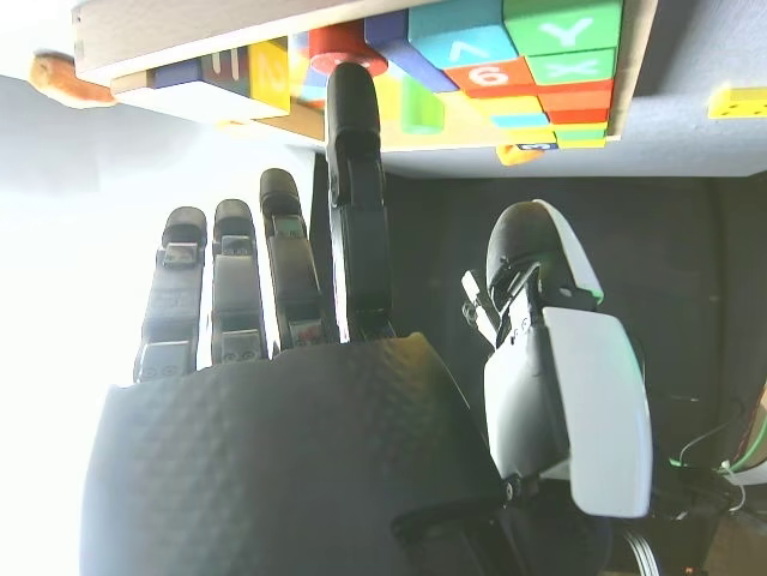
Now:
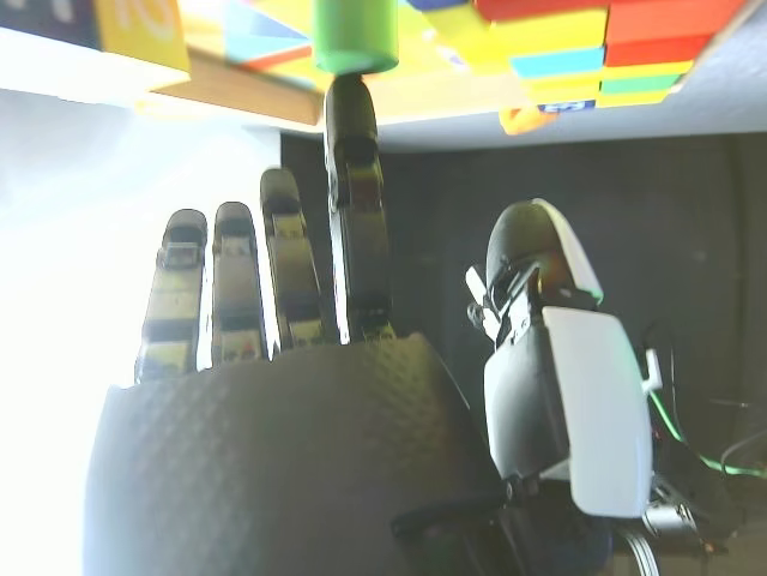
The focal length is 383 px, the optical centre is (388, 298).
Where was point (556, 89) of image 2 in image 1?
[526, 134]
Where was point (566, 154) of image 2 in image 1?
[561, 187]
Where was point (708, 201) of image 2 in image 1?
[689, 236]
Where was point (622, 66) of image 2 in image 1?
[563, 124]
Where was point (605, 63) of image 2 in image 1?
[551, 121]
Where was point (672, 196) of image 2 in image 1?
[656, 230]
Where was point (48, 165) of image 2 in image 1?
[133, 164]
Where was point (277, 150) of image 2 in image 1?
[311, 170]
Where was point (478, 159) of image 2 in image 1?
[483, 187]
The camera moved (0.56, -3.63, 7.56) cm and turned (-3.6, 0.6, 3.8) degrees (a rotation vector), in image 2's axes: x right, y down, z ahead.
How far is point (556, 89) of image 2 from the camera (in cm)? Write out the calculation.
Match in image 1: (526, 134)
Lens distortion: small
Corrected for the turn = (526, 134) rotated by (3.6, -0.6, -3.8) degrees = (513, 96)
Shift in x = 513 - 556 = -43 px
Pixels from centre = 513 - 388 = 125 px
Depth = (focal length × move right - pixels from centre × move ahead) / shift = (383 × 0.56 - 125 × 7.56) / (-43) = (214.48 - 945) / (-43) = -730.52 / (-43) = 17.0 cm
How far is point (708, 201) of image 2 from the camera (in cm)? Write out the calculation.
Match in image 1: (689, 236)
Lens distortion: too large to triangulate
Depth ≈ 68.7 cm
